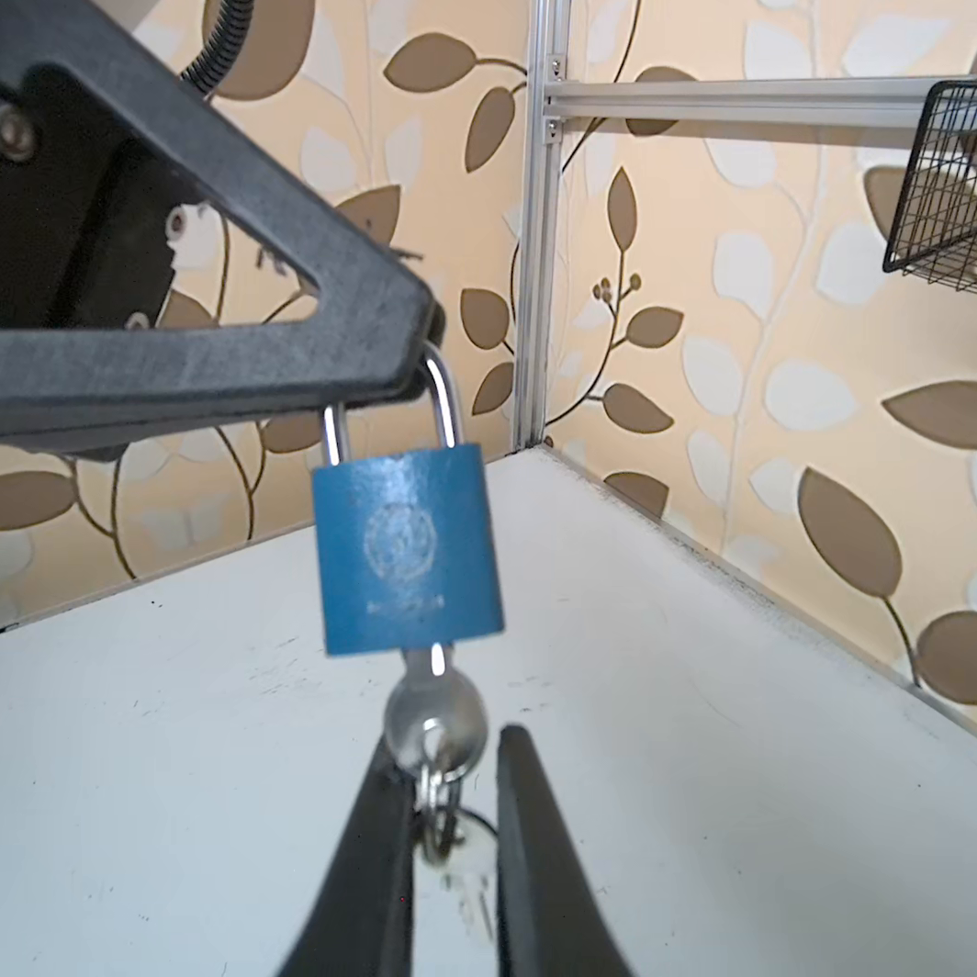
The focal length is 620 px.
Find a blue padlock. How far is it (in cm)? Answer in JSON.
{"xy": [406, 553], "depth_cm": 8.1}
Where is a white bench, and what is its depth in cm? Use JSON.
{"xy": [174, 781], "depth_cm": 43.3}
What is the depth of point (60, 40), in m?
0.085
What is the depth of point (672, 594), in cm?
60.4
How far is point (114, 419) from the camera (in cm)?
8.9
